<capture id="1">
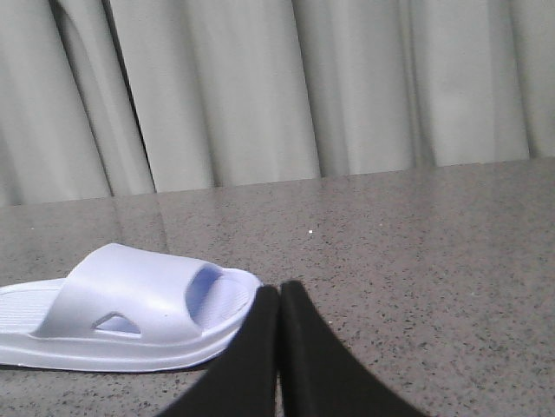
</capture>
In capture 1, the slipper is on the left.
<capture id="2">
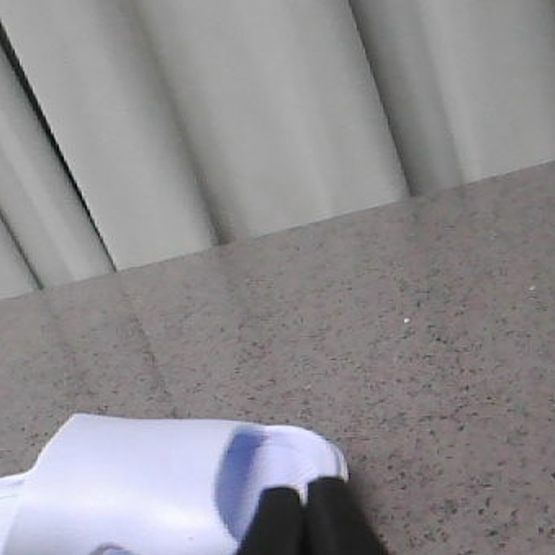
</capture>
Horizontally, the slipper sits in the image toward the left.
